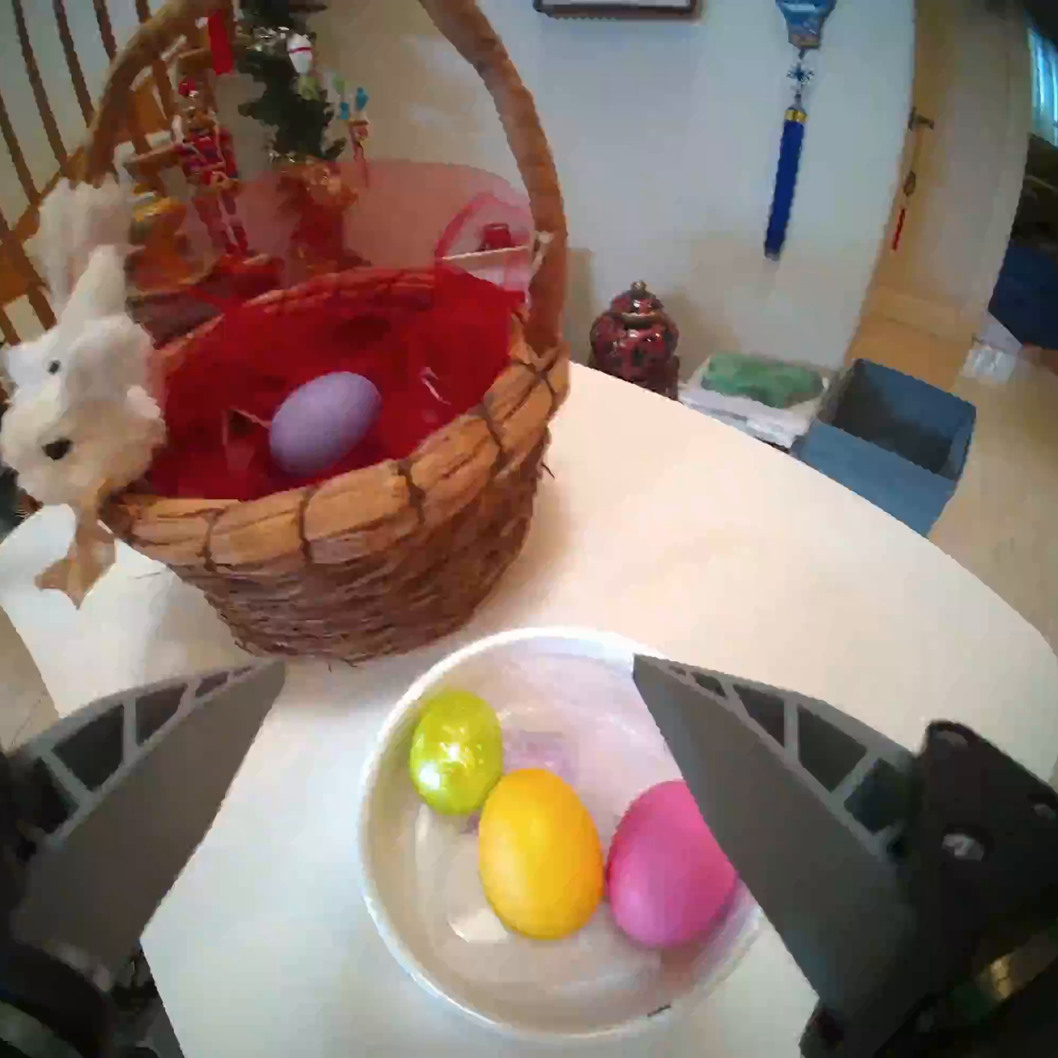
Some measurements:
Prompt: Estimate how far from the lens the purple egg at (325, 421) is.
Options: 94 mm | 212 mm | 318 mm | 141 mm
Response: 212 mm

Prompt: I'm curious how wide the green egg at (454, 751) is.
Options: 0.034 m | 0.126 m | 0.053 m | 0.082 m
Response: 0.034 m

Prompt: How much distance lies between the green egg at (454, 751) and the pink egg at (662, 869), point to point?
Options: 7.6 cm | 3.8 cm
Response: 7.6 cm

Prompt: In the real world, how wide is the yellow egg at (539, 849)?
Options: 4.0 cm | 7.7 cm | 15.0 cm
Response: 4.0 cm

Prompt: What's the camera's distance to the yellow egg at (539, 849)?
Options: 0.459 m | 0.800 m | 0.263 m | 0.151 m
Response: 0.151 m

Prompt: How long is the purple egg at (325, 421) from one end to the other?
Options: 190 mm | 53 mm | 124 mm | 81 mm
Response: 53 mm

